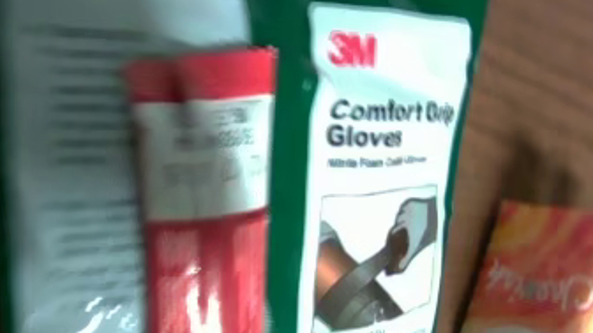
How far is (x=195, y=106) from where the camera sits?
0.118 metres

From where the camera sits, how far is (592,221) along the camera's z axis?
0.212 meters

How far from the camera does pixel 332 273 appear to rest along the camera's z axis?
149 mm

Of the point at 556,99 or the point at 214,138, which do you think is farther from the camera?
the point at 556,99

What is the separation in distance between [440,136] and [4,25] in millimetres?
114

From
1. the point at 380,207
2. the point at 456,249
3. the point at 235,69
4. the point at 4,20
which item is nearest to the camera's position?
the point at 4,20

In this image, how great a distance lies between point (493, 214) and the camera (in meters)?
0.246

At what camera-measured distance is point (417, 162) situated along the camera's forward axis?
16.1cm

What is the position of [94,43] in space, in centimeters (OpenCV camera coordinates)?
(-3.9, -2.4, 10.8)

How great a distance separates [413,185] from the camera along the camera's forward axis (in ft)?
0.534

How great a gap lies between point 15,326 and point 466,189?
0.585 ft

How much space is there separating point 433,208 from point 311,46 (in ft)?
0.211

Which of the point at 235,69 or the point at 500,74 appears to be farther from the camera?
the point at 500,74

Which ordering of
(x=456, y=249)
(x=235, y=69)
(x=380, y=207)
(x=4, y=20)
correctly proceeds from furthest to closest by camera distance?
(x=456, y=249) > (x=380, y=207) > (x=235, y=69) > (x=4, y=20)

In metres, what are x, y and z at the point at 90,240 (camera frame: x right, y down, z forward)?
(-0.041, 0.015, 0.111)

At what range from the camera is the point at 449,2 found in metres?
0.159

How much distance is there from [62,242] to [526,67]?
208 mm

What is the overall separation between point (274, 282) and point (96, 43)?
69 millimetres

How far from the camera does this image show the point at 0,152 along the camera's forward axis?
0.105m

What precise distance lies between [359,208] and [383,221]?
1.0 cm

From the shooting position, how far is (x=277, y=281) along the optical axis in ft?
0.457

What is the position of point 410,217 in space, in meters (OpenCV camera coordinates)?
(0.031, 0.015, 0.164)
